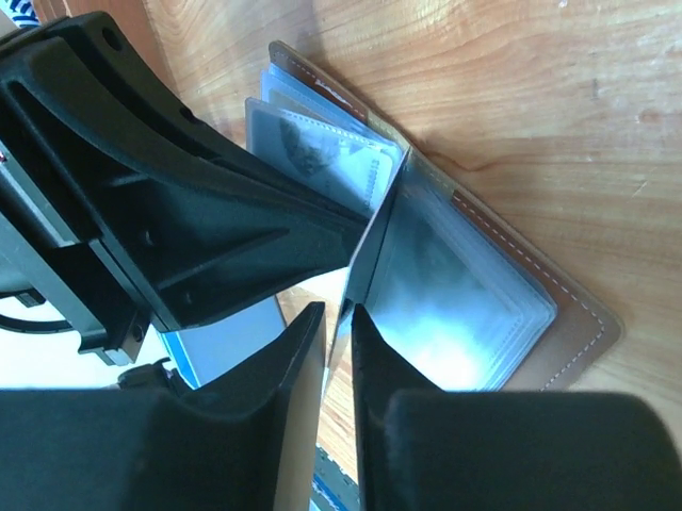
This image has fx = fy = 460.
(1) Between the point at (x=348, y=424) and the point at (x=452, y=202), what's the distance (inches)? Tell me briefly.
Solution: About 8 inches apart.
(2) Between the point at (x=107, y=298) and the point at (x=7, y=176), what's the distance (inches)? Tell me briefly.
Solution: About 2 inches apart.
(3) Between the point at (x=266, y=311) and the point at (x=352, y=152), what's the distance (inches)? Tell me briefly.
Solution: About 7 inches apart.
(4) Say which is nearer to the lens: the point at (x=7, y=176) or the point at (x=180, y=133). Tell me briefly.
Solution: Pretty sure it's the point at (x=7, y=176).
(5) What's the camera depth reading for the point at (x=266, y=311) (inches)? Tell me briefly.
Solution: It's roughly 13 inches from the lens.
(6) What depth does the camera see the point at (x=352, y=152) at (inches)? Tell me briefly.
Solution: That's 6 inches.
